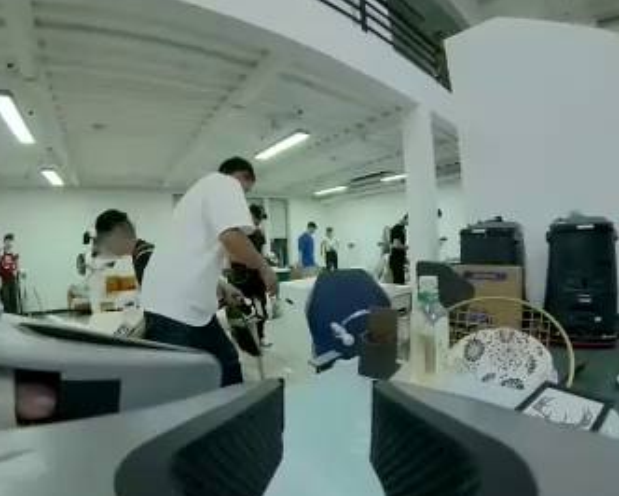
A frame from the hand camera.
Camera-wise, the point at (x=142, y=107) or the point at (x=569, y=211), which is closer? point at (x=569, y=211)
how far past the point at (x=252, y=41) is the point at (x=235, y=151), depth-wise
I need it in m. 2.83
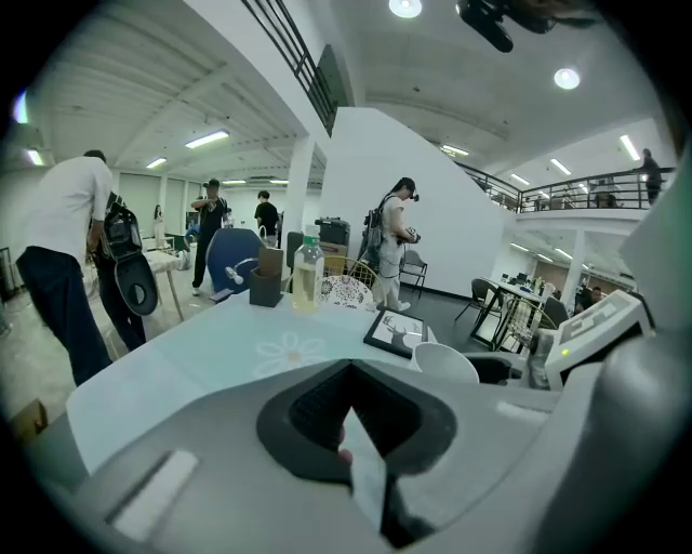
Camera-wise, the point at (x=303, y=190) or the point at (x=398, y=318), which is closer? point at (x=398, y=318)
